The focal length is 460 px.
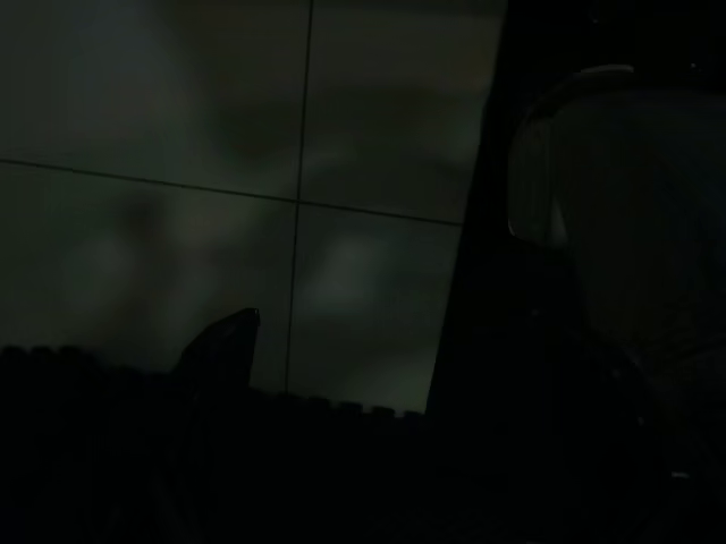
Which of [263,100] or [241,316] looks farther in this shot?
[263,100]

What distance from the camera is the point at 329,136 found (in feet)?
1.81

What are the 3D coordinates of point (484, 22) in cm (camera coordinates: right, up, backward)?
(12.1, 26.5, -49.0)

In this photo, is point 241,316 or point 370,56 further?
point 370,56

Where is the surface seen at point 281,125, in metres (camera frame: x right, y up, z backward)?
(-0.106, 0.175, -0.552)

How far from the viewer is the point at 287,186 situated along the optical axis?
0.58m

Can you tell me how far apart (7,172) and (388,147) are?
504mm

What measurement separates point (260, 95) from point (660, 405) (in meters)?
0.55

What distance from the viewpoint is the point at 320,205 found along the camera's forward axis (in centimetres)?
58.6

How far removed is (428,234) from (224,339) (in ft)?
1.67

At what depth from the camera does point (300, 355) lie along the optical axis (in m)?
0.66

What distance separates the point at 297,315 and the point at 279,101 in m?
0.28

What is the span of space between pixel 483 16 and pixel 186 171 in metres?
0.39

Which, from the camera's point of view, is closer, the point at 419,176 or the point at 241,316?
the point at 241,316

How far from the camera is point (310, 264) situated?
0.62m

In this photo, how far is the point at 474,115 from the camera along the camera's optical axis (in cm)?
52.6

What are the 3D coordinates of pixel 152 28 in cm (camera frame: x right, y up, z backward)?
(-24.8, 27.5, -51.9)

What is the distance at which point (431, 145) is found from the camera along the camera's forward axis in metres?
0.54

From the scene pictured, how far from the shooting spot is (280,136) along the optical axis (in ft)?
1.83

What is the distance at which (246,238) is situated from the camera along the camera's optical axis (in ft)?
2.00

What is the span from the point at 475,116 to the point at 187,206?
14.91 inches
